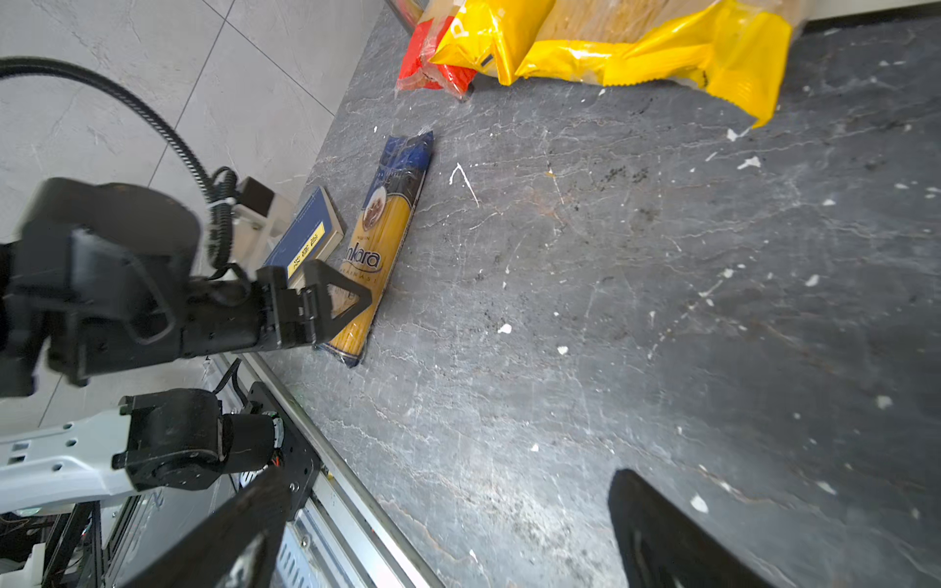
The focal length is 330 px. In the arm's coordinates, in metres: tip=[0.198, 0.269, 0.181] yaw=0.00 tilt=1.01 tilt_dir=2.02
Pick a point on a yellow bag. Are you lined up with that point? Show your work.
Yellow bag: at (488, 39)
Where the gripper would land if lowered straight down: (589, 457)
Gap right in the picture ≈ 0.000 m
Gap up in the picture ≈ 0.261 m
Picture right, in the arm's axes = (cos(yaw), sin(yaw)) = (cos(0.00), sin(0.00)) = (1.000, 0.000)
Picture up, in the arm's axes = (-sin(yaw), cos(yaw)) = (0.000, 1.000)
Move = gap right × picture right + gap up × picture up = 0.000 × (1.000, 0.000) + 0.261 × (0.000, 1.000) = (0.000, 0.261) m
Target = tip + move = (0.198, 0.269) + (0.000, 0.261) = (0.198, 0.530) m
Length of the move = √(0.000² + 0.261²) = 0.261 m
Lined up (within 0.02 m)? 0.261 ≥ 0.02, so no
